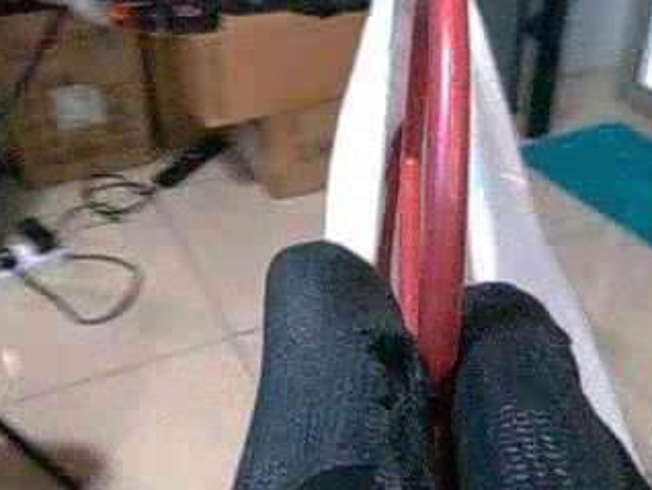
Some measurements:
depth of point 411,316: 10 cm
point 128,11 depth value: 30 cm
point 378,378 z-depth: 7 cm
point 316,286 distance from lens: 8 cm
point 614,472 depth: 6 cm
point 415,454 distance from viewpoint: 6 cm
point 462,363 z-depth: 8 cm
